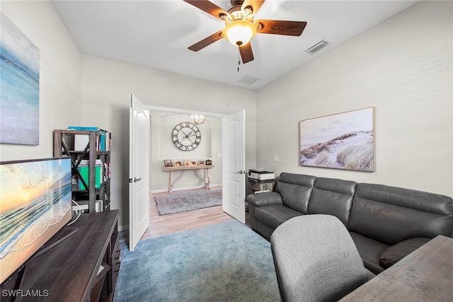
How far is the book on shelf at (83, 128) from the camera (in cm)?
190.0
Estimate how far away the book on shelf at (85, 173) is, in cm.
178.3
